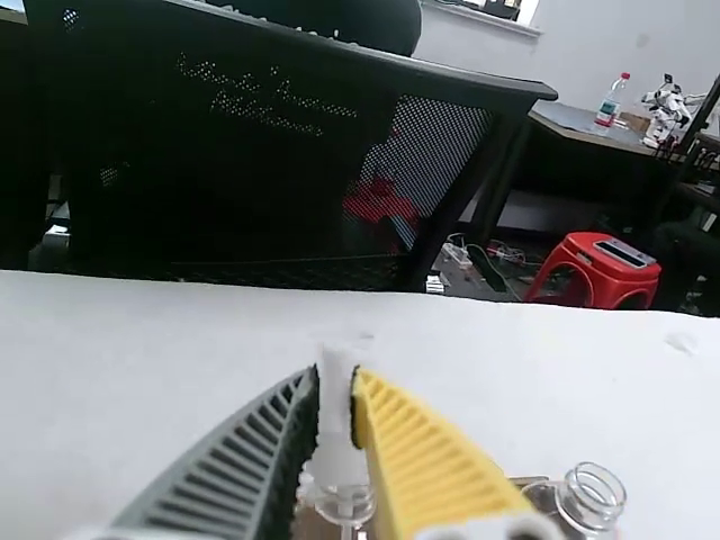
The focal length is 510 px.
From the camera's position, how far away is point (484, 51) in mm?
1937

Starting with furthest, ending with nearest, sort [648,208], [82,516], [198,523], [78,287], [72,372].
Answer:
[648,208], [78,287], [72,372], [82,516], [198,523]

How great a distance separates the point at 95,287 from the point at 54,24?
8.04 inches

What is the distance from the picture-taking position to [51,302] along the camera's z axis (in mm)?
367

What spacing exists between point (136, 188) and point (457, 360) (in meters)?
0.35

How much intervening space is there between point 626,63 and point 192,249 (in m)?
2.07

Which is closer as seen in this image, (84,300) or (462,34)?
(84,300)

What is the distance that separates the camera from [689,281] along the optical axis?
1.57 metres

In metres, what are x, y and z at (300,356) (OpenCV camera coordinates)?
(-0.045, 0.062, 0.370)

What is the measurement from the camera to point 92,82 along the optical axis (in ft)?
1.40

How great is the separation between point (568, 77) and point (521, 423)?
201.3 centimetres

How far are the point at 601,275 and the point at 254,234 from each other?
121.0cm

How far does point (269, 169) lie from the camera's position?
20.17 inches

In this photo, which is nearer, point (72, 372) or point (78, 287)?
point (72, 372)

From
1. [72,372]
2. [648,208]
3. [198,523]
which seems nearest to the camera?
[198,523]

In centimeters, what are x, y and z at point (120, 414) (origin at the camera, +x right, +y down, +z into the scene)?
(-14.1, 8.4, 29.7)

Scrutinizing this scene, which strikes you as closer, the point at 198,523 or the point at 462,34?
the point at 198,523

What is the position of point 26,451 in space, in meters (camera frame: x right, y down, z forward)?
(-0.175, 0.094, 0.265)

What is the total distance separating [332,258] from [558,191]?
68.72 inches

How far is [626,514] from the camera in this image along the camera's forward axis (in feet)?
1.01

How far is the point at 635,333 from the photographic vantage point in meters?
0.50

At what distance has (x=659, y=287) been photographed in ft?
5.36

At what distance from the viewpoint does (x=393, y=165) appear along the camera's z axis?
54.8cm
